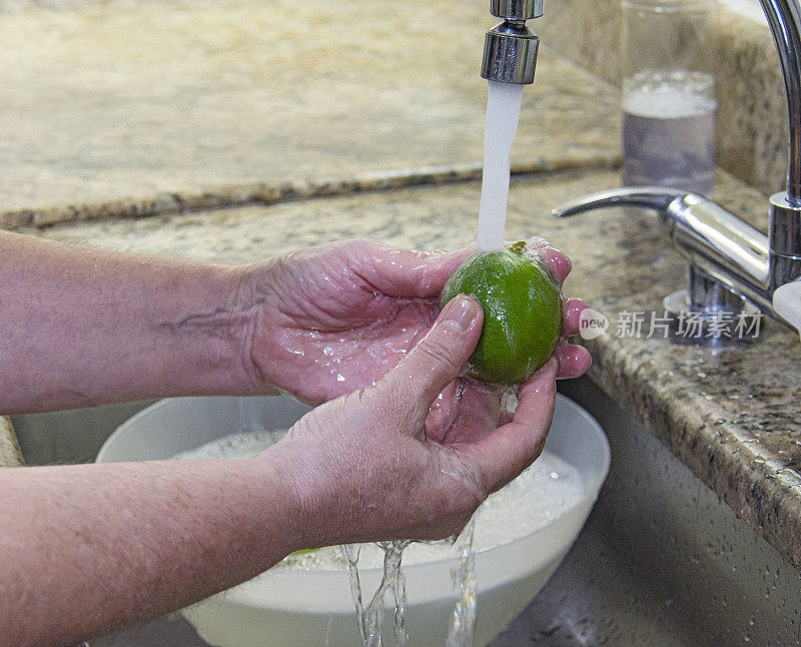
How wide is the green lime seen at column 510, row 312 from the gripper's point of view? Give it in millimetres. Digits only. 53
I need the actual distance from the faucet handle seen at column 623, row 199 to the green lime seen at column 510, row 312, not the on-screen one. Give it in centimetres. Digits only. 15
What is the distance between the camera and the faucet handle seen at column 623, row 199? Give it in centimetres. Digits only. 77
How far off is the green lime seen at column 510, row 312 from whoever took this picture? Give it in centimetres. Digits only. 65
